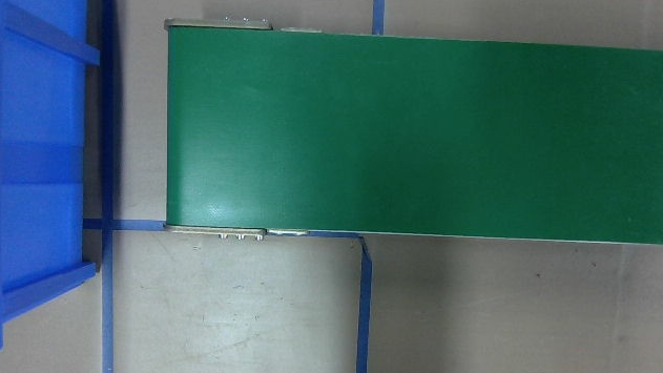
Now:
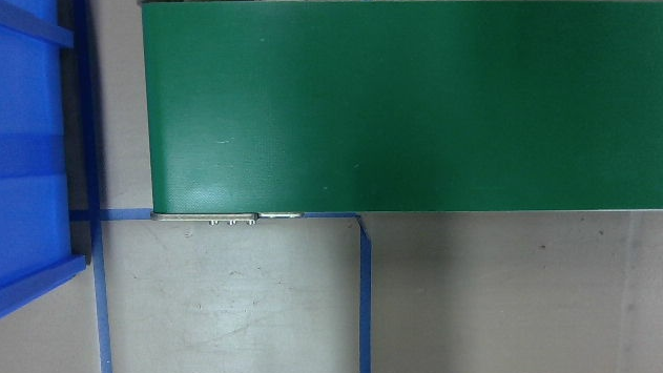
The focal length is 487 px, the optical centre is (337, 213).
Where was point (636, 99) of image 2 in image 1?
[628, 138]
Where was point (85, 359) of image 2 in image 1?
[87, 365]
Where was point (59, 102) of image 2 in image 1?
[82, 115]
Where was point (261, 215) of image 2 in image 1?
[269, 231]
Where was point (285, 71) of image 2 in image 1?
[299, 97]
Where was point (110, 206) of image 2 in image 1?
[123, 216]
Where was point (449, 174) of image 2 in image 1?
[450, 201]
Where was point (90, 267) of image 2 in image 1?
[99, 274]
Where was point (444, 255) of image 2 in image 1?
[442, 279]
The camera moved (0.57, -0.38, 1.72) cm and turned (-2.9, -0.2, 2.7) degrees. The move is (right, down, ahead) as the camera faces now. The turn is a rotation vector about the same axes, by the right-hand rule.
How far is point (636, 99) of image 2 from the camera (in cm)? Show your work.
Same point in image 1: (628, 138)
Lens distortion: small
With the camera's turn undone = (628, 138) rotated by (2.9, 0.2, -2.7) degrees = (629, 98)
Shift in x = 629 − 636 = -7 px, too small to triangulate
Depth ≈ 35.5 cm
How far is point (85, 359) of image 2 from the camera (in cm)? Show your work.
Same point in image 1: (87, 365)
Lens distortion: small
With the camera's turn undone = (87, 365) rotated by (2.9, 0.2, -2.7) degrees = (100, 349)
Shift in x = 100 − 85 = 15 px
Pixels from centre = 100 − 337 = -237 px
Depth = (focal length × move right − pixels from centre × move ahead) ÷ shift = (487 × 0.57 − (-237) × 1.72) ÷ 15 = (277.59 − (-407.64)) ÷ 15 = 685.23 ÷ 15 = 45.7 cm
